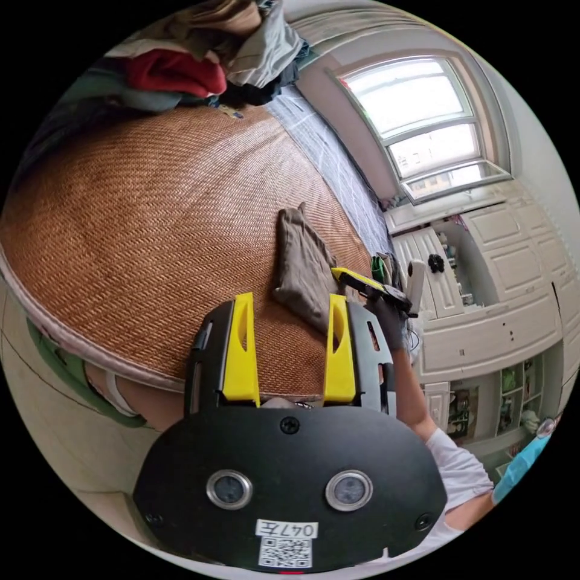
The real-world distance between the point at (431, 262) and the point at (291, 218) is approximately 518 centimetres.
Between the point at (431, 262) and the point at (291, 218), the one more in the foreground is the point at (291, 218).
The camera sees the point at (356, 240) at a depth of 231 centimetres.
The range from the camera to the point at (386, 163) is 459 centimetres.
From the lens, the point at (431, 307) is about 382 centimetres away.
